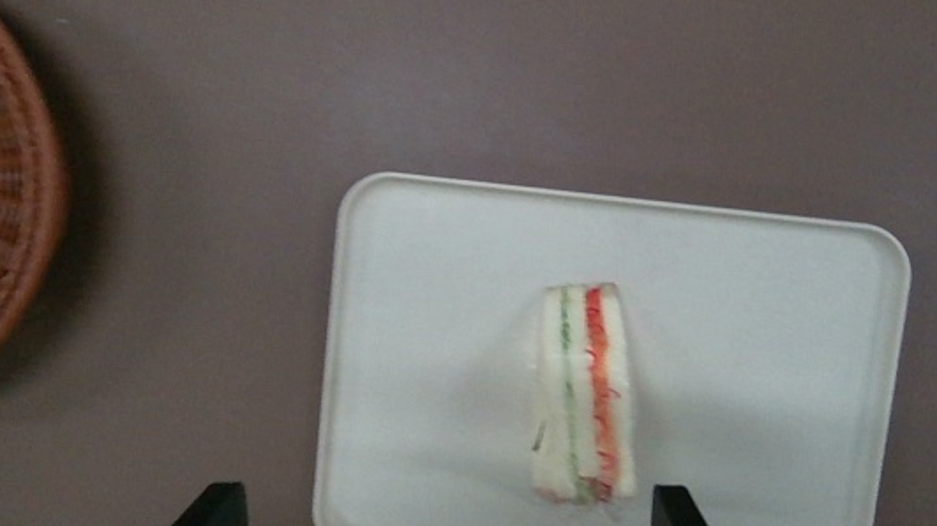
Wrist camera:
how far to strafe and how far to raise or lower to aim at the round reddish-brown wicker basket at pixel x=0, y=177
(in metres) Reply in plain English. You'd go 0.321 meters to the left and 0.067 meters up.
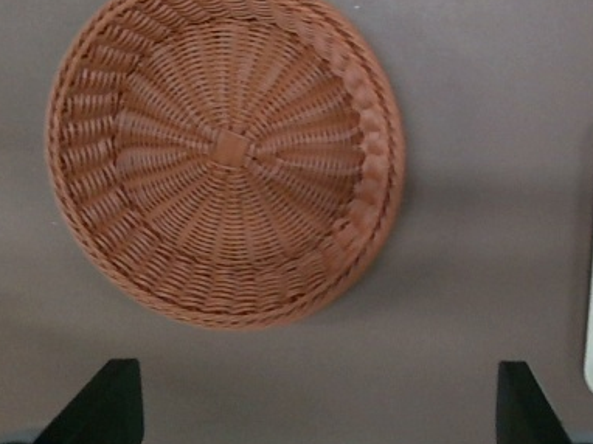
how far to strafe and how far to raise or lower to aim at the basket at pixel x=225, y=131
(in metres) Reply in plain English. You'd go 0.108 meters to the left and 0.030 meters up.
